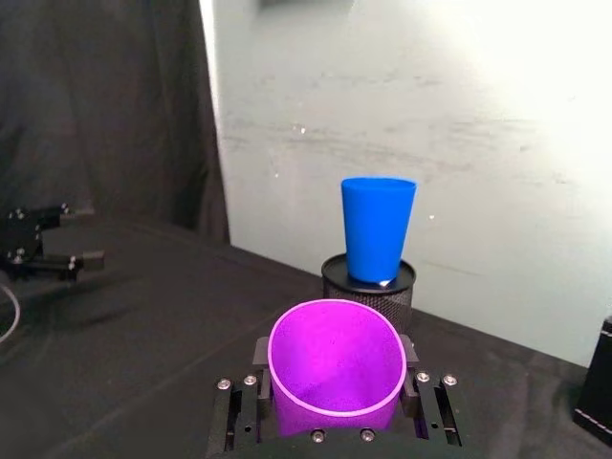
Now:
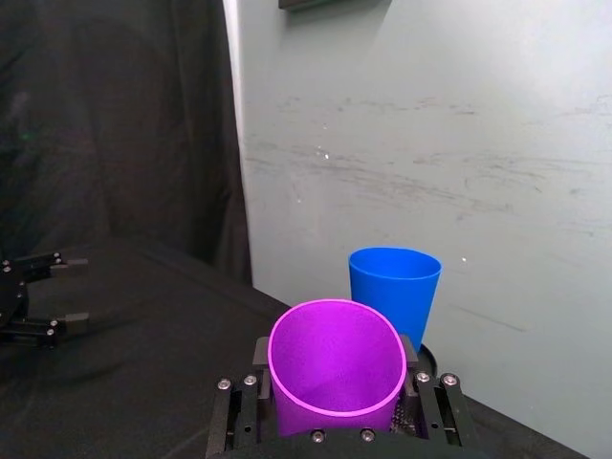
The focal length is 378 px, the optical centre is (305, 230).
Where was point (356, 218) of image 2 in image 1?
[332, 187]
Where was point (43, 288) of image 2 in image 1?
hidden
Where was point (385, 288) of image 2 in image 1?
[373, 197]
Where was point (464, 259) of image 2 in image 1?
[432, 217]
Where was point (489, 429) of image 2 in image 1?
[458, 337]
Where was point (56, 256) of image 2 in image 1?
[64, 207]
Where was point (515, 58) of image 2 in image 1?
[471, 32]
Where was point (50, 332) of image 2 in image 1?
[71, 266]
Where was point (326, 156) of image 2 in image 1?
[302, 130]
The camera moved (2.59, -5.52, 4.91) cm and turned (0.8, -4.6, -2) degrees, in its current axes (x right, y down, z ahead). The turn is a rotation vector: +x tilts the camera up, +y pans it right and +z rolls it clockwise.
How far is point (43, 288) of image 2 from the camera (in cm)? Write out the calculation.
Same point in image 1: hidden, so can't triangulate
Depth by eye ≈ 60.1 cm
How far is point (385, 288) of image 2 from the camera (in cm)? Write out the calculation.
Same point in image 1: (373, 197)
Lens distortion: small
With the camera's turn undone = (373, 197) rotated by (-0.8, 4.6, 2) degrees = (406, 205)
Disparity in y = 205 − 288 = -83 px
Pixels from centre = 205 − 230 = -25 px
Depth = (focal length × move down − pixels from centre × move ahead) / disparity = (378 × (-5.52) − (-25) × 4.91) / (-83) = (-2086.56 − (-122.75)) / (-83) = -1963.81 / (-83) = 23.7 cm
